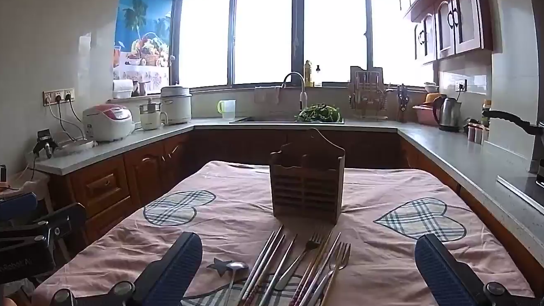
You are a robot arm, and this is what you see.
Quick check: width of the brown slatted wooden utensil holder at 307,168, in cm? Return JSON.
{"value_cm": 15.1}

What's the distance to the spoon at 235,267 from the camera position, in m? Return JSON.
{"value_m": 0.363}

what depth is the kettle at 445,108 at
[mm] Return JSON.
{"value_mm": 1486}

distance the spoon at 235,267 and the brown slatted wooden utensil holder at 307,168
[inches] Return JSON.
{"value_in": 9.2}

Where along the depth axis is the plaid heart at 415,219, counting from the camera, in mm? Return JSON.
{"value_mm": 507}

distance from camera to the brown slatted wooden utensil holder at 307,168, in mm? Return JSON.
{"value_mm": 504}

